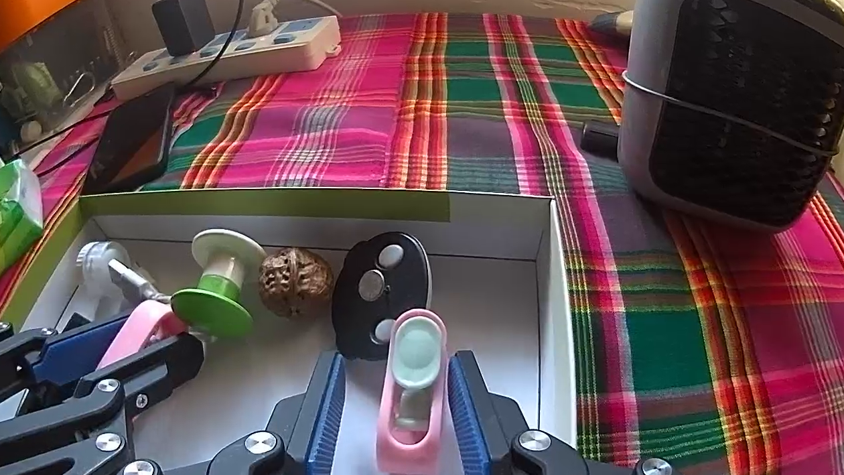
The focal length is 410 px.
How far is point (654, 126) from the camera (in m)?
0.14
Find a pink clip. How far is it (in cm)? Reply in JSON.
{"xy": [408, 449], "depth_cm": 10.3}
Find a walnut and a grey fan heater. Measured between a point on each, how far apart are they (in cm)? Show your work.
Walnut: at (296, 280), depth: about 14.1 cm
Grey fan heater: at (721, 165), depth: about 13.4 cm
Gap in the image plane: about 18.3 cm
Depth gap = 14.1 - 13.4 = 0.7 cm
Total distance = sqrt(gap in the image plane^2 + depth gap^2) = sqrt(18.3^2 + 0.7^2) = 18.3 cm
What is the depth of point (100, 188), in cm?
22.9
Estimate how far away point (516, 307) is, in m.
0.15
